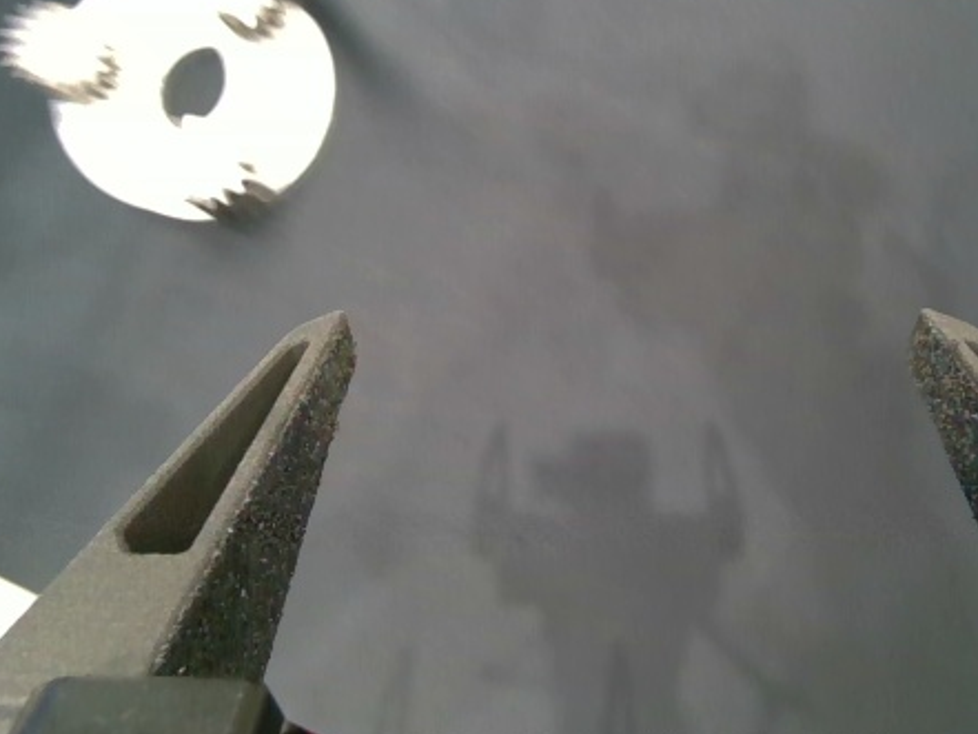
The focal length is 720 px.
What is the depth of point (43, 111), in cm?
38.9
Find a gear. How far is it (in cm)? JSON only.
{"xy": [54, 47], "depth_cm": 38.0}
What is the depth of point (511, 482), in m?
0.363
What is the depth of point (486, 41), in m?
0.378
